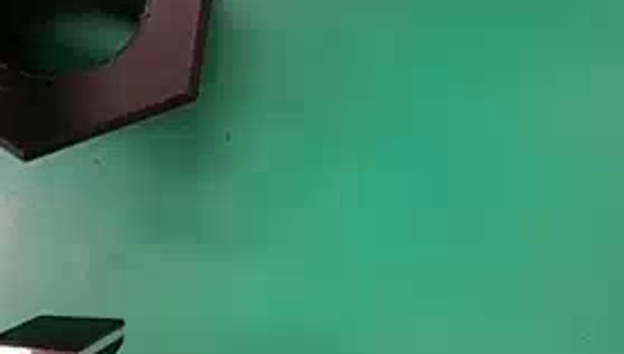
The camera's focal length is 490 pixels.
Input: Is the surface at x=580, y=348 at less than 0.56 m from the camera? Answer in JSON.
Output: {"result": true}
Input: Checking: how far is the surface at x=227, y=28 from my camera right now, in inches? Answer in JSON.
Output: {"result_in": 9.4}
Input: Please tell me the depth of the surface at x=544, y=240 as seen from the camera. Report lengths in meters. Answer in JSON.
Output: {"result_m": 0.282}
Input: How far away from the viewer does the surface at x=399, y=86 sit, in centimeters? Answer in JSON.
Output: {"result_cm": 25.6}
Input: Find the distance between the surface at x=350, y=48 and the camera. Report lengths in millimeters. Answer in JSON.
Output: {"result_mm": 249}
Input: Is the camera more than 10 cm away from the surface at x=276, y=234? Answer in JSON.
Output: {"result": true}
